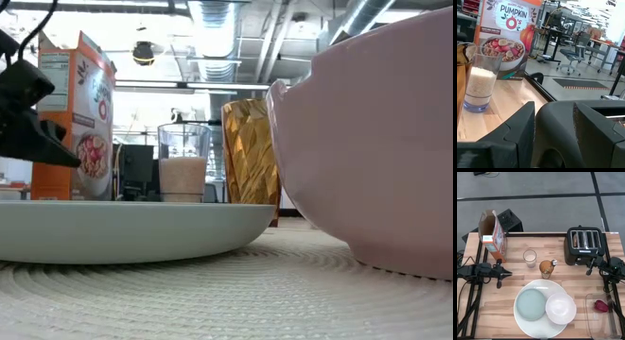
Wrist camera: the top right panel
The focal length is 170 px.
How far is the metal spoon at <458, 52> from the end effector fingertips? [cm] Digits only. 20.6
